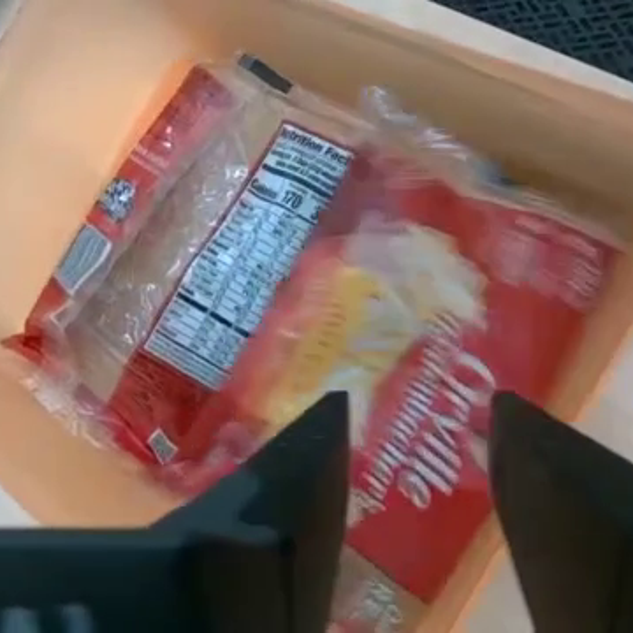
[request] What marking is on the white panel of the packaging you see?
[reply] It has a nutrition facts table printed in dark text and lines.
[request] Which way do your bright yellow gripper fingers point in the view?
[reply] They're black, and point upward.
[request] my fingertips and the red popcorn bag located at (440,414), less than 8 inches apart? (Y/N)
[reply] Y
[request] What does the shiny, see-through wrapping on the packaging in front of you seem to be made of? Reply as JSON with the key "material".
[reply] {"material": "plastic"}
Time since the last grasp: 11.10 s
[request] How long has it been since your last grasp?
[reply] 11.10 s
